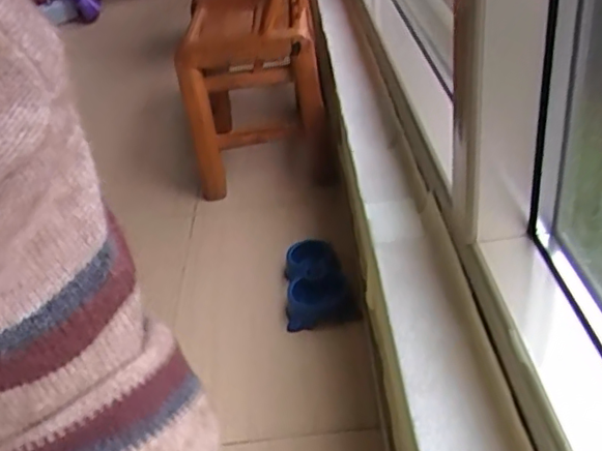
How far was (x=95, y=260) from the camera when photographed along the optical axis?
0.248 meters

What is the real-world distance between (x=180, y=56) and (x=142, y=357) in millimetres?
1041

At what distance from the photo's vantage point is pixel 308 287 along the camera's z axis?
1069mm

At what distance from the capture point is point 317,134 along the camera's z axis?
1282 millimetres

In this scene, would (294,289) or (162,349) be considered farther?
(294,289)

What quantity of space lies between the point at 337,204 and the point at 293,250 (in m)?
0.135

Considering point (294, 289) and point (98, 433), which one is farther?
point (294, 289)

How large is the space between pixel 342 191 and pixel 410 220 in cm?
40.0

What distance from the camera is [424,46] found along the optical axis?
114.9 centimetres

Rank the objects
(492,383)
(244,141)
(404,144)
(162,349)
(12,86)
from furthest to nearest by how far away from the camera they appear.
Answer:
(244,141), (404,144), (492,383), (162,349), (12,86)

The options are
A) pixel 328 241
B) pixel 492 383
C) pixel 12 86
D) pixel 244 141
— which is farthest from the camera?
pixel 244 141

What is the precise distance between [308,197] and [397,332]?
0.652 m

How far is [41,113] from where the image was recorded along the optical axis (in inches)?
8.21

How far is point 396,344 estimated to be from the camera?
26.23 inches

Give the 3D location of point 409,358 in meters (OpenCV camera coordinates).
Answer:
(0.113, 0.138, 0.655)

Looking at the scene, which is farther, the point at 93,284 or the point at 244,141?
the point at 244,141

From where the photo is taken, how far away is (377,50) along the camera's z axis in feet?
4.037

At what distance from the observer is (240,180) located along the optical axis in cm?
142.5

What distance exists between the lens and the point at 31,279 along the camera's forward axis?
0.232m

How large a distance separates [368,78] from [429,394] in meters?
0.743

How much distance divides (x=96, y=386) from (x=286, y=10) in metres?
1.205

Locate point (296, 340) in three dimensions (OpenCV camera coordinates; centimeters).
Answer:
(-0.7, 19.3, 105.7)

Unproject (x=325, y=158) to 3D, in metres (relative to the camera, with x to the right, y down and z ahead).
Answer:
(0.050, -0.133, 1.265)
